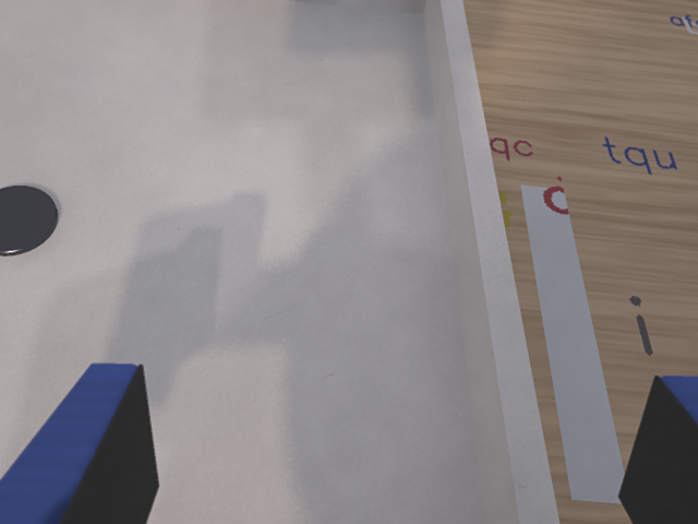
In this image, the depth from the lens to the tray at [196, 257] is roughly 15.8 centimetres.
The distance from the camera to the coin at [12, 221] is 15.4 centimetres.
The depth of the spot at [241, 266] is 15.9 centimetres.
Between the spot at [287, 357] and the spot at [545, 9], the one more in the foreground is the spot at [287, 357].
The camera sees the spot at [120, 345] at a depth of 14.2 centimetres.
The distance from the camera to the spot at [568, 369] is 15.8 centimetres.
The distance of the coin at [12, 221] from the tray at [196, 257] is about 4.9 centimetres.
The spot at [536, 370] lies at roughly 15.7 centimetres from the camera.
